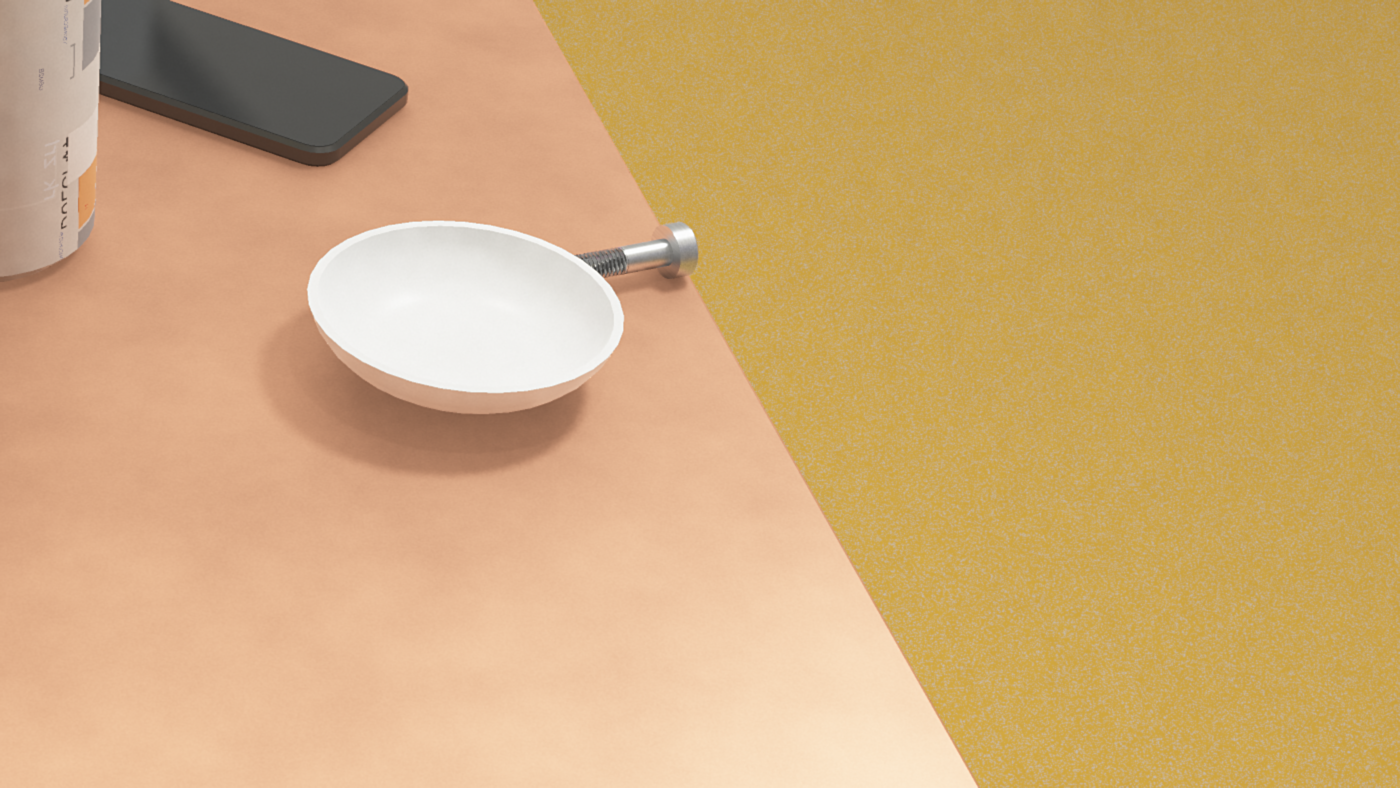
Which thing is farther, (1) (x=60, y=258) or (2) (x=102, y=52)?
(2) (x=102, y=52)

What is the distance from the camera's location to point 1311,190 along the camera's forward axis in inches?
110.33

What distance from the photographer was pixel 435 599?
696 mm

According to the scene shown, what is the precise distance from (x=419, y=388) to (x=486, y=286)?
0.087 meters

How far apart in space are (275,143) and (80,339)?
0.139 metres

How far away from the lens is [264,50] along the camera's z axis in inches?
36.90

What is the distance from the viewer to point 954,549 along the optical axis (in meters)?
2.118

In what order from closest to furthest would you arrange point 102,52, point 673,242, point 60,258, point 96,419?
1. point 96,419
2. point 60,258
3. point 673,242
4. point 102,52

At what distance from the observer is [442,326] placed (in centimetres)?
80.6

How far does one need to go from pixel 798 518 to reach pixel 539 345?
0.110 m

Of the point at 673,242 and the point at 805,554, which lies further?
the point at 673,242

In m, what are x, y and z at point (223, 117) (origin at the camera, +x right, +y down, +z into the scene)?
(-0.172, -0.100, 0.890)

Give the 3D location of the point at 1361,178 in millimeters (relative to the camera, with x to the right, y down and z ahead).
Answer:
(763, -248, 2849)

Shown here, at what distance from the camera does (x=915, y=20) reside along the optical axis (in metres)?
3.014

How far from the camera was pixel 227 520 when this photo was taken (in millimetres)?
711

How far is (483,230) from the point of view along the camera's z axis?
32.38 inches

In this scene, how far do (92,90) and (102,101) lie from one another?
12.2 cm
